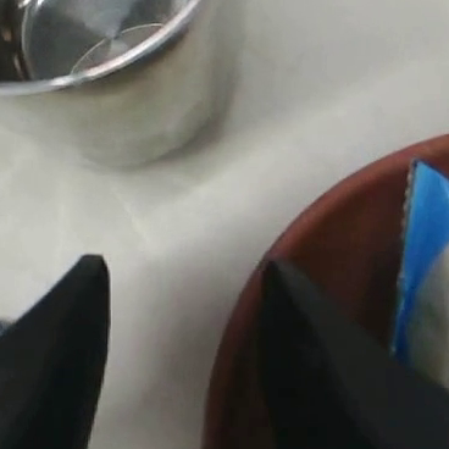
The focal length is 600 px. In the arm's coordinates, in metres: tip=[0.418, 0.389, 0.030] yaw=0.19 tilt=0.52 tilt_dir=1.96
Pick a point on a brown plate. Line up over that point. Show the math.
Brown plate: pixel (343, 239)
Spot straight below the gripper: (189, 298)
Error right in the picture ≈ 0.037 m
Error up in the picture ≈ 0.016 m
Picture right, in the arm's axes = (cos(yaw), sin(yaw)) = (cos(0.19), sin(0.19)) = (0.982, 0.189)
Picture up, in the arm's axes = (-sin(yaw), cos(yaw)) = (-0.189, 0.982)
Move = error right * picture right + error up * picture up = 0.037 * (0.982, 0.189) + 0.016 * (-0.189, 0.982) = (0.033, 0.023) m
Goal = tip + move = (0.418, 0.389) + (0.033, 0.023) = (0.451, 0.412) m
Length of the move = sqrt(0.033^2 + 0.023^2) = 0.040 m
Lined up already (within 0.02 m)? 0.040 >= 0.02, so no
